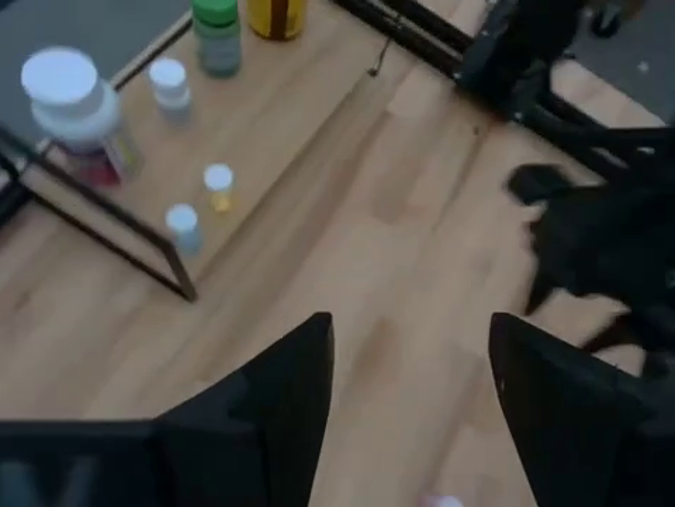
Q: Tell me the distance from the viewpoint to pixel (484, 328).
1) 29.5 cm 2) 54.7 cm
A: 2)
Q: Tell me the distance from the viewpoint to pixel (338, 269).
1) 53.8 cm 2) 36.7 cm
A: 1)
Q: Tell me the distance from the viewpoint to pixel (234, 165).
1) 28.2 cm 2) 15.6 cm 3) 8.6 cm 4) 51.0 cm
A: 4)
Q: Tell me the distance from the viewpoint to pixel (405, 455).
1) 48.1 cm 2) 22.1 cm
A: 1)
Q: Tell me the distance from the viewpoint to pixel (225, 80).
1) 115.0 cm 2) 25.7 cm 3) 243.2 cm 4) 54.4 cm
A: 4)
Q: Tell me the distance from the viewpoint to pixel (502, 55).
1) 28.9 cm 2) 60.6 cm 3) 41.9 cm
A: 2)
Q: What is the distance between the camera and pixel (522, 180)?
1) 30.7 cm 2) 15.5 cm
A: 1)
